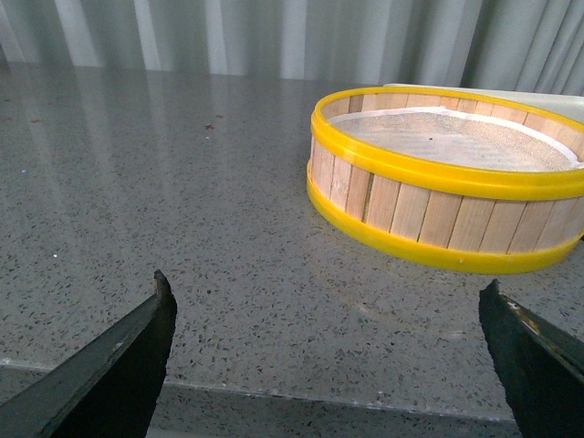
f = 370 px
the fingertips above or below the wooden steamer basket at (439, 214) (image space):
below
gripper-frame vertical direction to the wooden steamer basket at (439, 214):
down
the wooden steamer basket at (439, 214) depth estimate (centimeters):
21.5
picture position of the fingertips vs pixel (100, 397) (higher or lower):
higher
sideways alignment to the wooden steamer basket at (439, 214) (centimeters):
7.9 to the right
